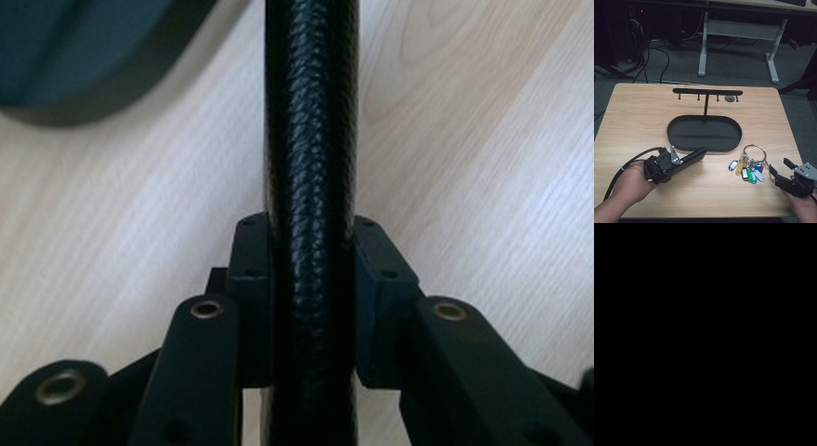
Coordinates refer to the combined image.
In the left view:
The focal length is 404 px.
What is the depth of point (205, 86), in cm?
19.4
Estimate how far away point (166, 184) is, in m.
0.193
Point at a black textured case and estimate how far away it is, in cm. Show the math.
Position in the image: (312, 140)
Edge pixels: (272, 222), (352, 223)
Size in the image = √((352 − 272)² + (223 − 222)²) = 80 px
True size ≈ 1.8 cm
Depth = focal length × true size ÷ size in the image = 404 × 1.8 ÷ 80 = 9.1 cm
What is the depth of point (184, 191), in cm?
19.1
